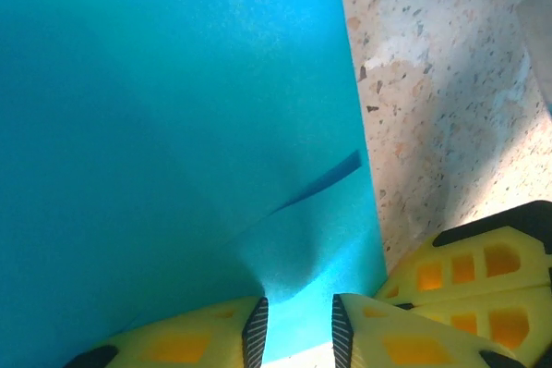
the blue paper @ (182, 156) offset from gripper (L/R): 0.8 inches left
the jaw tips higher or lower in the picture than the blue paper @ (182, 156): lower
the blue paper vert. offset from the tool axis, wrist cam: 1.9 inches up
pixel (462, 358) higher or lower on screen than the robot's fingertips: lower
